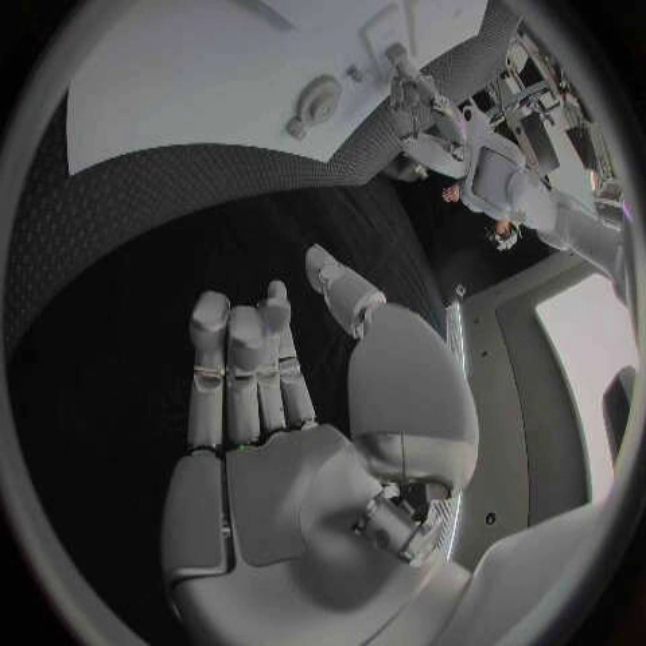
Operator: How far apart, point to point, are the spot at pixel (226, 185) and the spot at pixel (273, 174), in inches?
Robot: Roughly 3.6 inches in a straight line.
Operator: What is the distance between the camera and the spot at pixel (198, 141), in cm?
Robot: I'd say 11.8 centimeters.
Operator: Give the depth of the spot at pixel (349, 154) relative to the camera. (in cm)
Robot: 36.6 centimeters or so.
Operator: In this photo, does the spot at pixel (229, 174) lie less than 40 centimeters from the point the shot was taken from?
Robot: Yes
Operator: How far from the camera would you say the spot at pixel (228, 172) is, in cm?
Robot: Somewhere near 18.7 centimeters.
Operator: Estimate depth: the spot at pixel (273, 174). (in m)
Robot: I'd say 0.262 meters.
